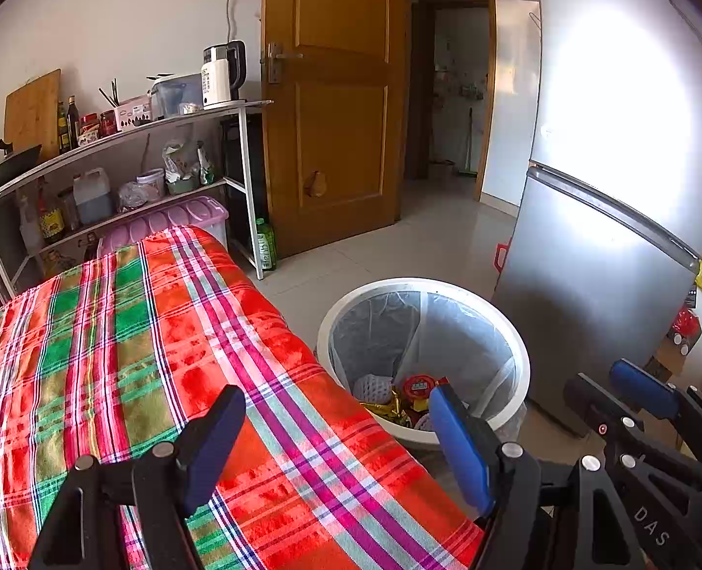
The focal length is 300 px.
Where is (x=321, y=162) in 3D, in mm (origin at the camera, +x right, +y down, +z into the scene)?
(-126, -558, 1286)

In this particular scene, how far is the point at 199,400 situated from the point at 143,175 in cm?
124.6

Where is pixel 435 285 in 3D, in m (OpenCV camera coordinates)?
(0.117, -0.001, 0.409)

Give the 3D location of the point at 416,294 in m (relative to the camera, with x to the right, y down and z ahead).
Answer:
(0.092, 0.013, 0.416)

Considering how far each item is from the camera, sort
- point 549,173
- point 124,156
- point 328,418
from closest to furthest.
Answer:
point 328,418 → point 549,173 → point 124,156

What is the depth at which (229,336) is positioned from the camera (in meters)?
0.25

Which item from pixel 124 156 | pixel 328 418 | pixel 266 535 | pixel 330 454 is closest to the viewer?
pixel 266 535

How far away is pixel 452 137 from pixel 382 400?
3498 millimetres

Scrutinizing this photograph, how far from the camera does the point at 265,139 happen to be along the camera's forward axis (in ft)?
3.52

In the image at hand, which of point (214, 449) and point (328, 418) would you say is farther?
point (328, 418)

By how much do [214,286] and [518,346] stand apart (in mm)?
356

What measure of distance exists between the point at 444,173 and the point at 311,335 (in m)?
2.77

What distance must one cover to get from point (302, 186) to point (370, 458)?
1.27 metres

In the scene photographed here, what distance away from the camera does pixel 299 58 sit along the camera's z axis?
37.58 inches

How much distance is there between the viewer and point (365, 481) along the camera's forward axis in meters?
0.15

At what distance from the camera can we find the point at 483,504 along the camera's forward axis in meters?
0.06

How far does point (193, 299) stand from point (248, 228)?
1.02m

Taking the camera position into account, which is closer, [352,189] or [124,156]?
[124,156]

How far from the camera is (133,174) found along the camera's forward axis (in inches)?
40.30

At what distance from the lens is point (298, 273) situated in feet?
4.26

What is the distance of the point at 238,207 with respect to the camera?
1.24 metres

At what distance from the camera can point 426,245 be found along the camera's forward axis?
159.4cm
